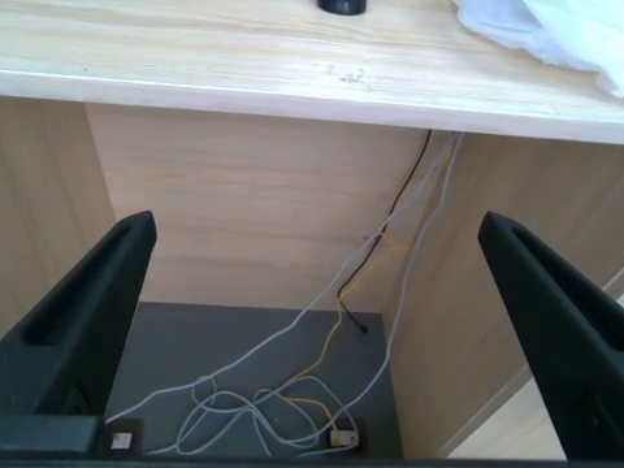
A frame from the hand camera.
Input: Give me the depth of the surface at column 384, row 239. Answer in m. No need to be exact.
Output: Around 1.08 metres
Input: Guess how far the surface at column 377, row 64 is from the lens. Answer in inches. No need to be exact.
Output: Around 14 inches
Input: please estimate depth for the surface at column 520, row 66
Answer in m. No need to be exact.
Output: Around 0.39 metres
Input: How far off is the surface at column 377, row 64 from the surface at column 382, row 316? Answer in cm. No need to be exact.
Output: Around 101 centimetres
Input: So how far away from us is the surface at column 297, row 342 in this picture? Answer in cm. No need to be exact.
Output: Around 120 centimetres
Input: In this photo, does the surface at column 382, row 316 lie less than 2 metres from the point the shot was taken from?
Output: Yes
